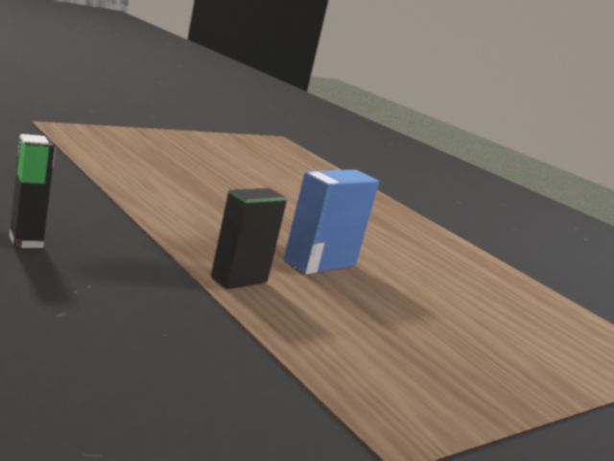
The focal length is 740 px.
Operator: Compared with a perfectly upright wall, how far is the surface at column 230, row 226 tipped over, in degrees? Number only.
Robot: 0
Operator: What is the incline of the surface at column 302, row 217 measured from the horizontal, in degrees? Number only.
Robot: 90
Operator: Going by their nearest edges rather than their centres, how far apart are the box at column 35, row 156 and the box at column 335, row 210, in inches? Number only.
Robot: 5.4
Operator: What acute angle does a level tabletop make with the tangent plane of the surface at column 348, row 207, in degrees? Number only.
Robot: 90
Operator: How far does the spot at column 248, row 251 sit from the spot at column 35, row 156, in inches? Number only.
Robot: 4.6
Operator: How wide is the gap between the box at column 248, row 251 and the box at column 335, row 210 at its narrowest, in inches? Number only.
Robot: 1.2
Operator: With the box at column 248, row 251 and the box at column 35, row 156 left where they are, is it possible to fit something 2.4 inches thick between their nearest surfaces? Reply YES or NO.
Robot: YES.
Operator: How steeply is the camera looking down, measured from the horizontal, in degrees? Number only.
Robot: 20
